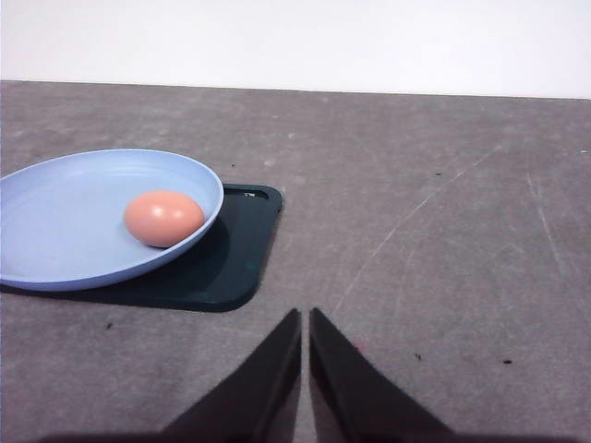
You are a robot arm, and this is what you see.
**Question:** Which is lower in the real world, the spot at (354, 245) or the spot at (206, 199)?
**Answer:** spot at (354, 245)

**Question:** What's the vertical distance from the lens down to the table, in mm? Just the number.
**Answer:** 209

